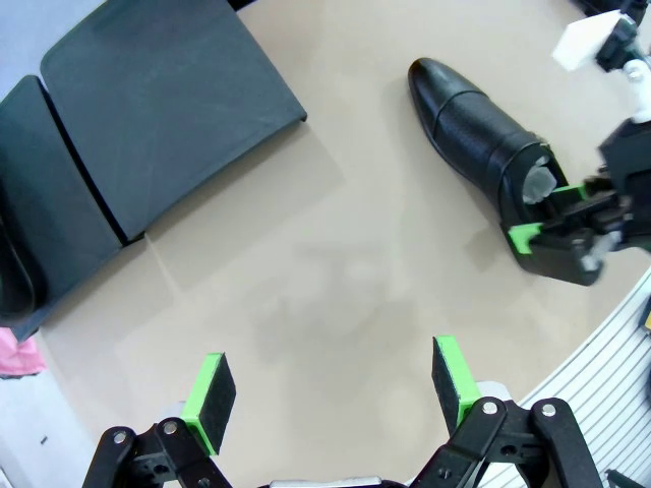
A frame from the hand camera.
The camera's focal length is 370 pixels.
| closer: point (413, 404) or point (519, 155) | Point (519, 155) |
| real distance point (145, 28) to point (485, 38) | 0.41 meters |
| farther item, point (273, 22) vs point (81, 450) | Point (81, 450) |
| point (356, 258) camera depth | 0.38 meters |
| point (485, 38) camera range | 0.39 meters |
